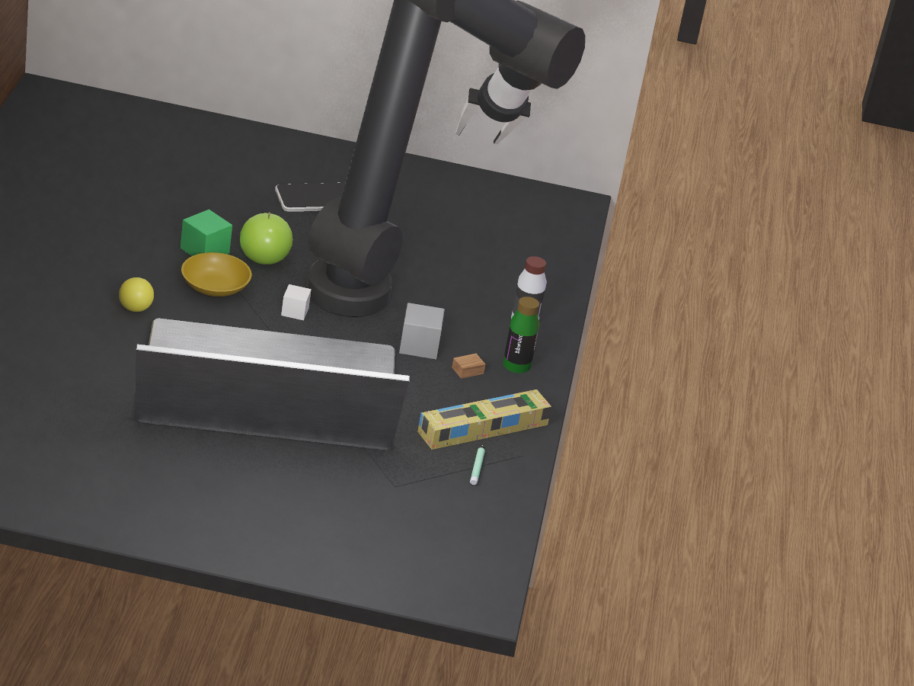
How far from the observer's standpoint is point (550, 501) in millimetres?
4233

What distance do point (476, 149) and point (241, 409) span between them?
0.907 metres

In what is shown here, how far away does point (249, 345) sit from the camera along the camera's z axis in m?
3.337

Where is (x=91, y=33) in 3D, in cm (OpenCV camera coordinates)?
(-61.1, -51.7, 385.1)

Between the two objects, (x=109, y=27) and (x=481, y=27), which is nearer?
(x=481, y=27)

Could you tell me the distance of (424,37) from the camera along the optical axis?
3.282m

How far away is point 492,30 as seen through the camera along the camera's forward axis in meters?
3.307

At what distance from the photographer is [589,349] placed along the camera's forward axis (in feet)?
16.512

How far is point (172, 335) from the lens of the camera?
10.922 feet

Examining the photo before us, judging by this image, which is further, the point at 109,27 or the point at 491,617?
the point at 109,27

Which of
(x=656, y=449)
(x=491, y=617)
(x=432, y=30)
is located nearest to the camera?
(x=491, y=617)

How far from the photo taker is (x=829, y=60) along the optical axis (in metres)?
6.362

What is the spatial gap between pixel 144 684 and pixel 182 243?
0.881 meters

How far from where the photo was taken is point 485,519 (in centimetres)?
311.0

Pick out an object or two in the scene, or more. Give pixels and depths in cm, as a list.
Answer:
- block [295,302]: 341.5 cm
- bowl [216,274]: 349.0 cm

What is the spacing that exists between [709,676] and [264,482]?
139.3 centimetres

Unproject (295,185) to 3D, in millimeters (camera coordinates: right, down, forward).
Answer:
(-260, -254, 3724)

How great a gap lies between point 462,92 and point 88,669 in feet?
3.904
